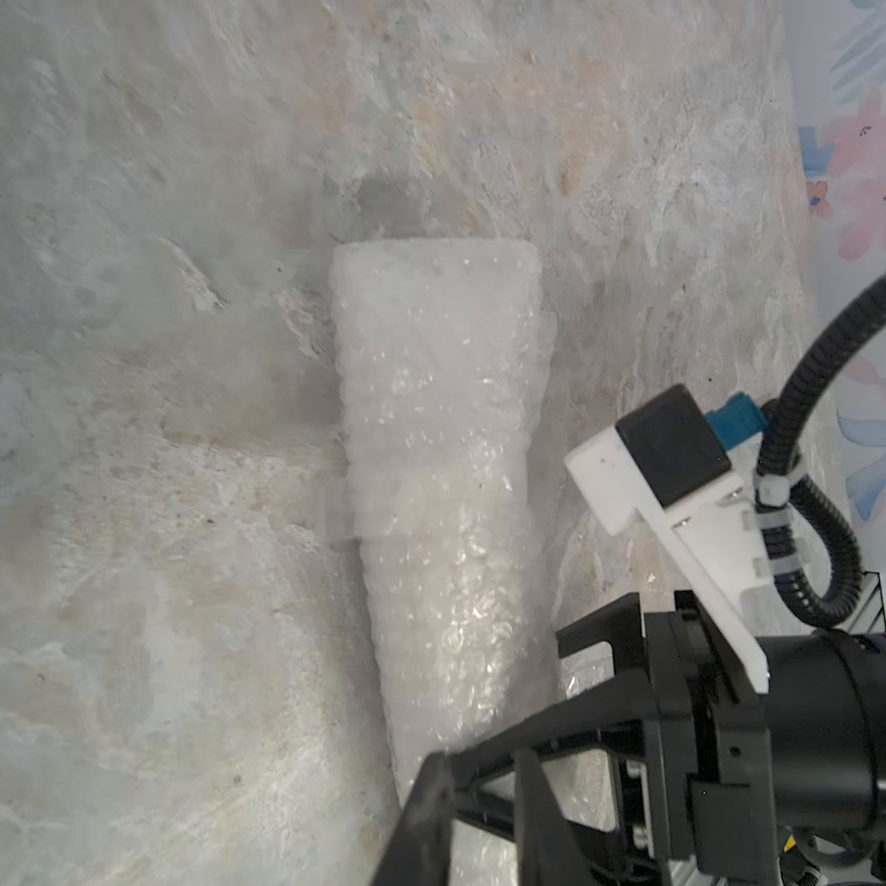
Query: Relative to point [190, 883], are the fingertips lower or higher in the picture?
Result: Higher
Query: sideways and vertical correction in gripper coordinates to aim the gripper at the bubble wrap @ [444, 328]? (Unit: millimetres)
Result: Left 13 mm, up 50 mm
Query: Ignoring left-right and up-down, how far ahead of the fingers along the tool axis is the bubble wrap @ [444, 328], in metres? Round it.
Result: 0.11 m
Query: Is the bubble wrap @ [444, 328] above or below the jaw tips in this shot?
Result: Above
